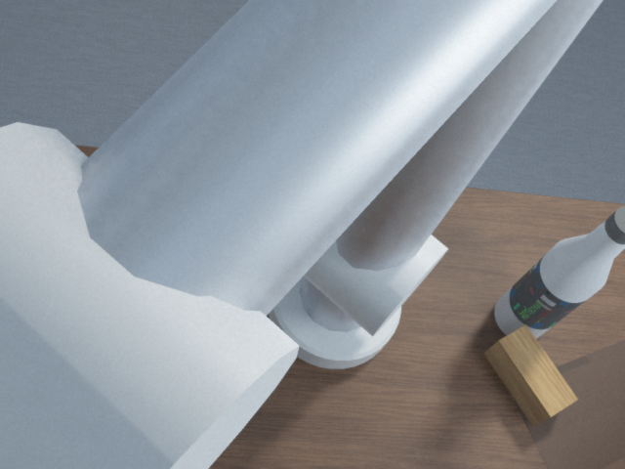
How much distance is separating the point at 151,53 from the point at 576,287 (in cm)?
144.9

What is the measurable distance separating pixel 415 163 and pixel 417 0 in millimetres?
309

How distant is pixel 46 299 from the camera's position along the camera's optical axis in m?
0.228

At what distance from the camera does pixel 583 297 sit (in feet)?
2.590

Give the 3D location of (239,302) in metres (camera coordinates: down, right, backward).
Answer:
(0.022, -0.023, -0.257)

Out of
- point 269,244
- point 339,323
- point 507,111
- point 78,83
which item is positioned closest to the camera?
point 269,244

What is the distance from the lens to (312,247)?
0.271 metres

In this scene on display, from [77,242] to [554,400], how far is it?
69.0cm

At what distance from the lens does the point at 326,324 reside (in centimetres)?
81.4

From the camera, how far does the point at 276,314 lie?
32.35 inches

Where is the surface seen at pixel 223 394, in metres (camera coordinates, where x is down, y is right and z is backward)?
(0.044, -0.025, -0.225)

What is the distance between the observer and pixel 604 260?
0.748 metres

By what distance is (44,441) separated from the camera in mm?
218

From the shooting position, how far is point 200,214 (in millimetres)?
245

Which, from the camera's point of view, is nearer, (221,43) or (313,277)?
(221,43)

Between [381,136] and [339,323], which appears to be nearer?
[381,136]

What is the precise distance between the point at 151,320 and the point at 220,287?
0.027m

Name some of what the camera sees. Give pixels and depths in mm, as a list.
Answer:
- block [530,375]: 837 mm
